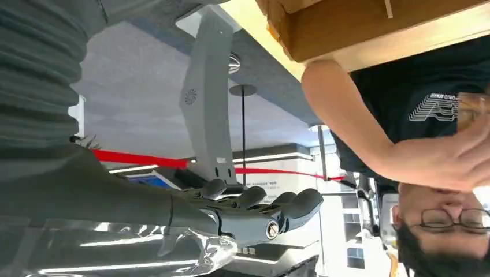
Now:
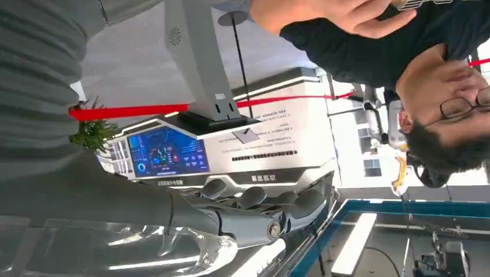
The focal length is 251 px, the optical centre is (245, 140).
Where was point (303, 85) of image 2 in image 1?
[296, 161]
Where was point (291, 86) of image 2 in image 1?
[285, 160]
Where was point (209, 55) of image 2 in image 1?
[218, 119]
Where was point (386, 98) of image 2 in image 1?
[379, 190]
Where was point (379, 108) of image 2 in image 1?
[372, 198]
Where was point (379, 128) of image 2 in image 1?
[370, 218]
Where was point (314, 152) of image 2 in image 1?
[299, 230]
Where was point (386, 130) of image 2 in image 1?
[377, 221]
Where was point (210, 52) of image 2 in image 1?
[219, 117]
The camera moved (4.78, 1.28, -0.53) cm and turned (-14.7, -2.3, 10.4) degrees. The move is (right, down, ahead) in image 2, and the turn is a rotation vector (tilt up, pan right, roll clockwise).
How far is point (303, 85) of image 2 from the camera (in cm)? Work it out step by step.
Same point in image 1: (296, 161)
Lens distortion: small
Without the rotation = (296, 161) rotated by (14.7, 2.3, -10.4) degrees = (305, 86)
Disparity in x = 305 - 303 = 2 px, too small to triangulate
Depth ≈ 539.2 cm
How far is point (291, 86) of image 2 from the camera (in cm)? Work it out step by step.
Same point in image 1: (285, 160)
Lens distortion: small
Without the rotation = (285, 160) rotated by (14.7, 2.3, -10.4) degrees = (293, 87)
Disparity in x = 293 - 291 = 2 px, too small to triangulate
Depth ≈ 551.3 cm
